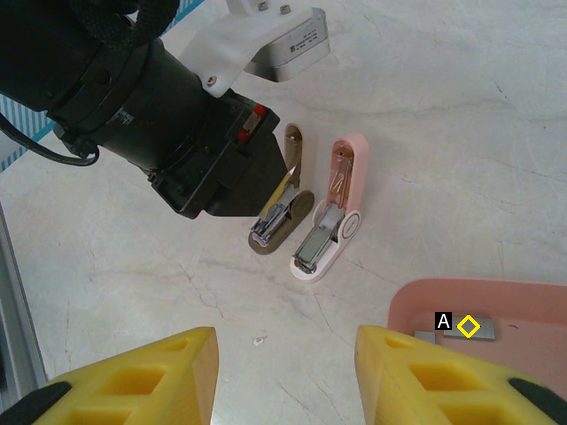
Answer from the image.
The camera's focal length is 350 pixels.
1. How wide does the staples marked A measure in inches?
0.5 inches
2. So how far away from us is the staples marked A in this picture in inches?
8.0 inches
